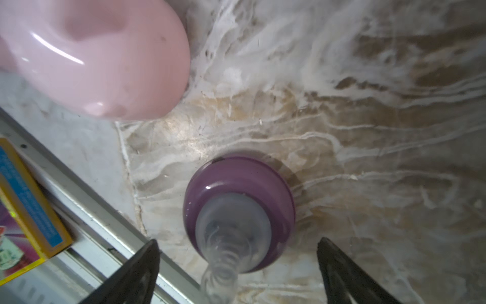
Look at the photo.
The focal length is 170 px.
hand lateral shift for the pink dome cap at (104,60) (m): left 0.049
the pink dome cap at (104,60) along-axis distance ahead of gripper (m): 0.005
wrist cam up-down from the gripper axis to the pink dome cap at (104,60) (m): up 0.088
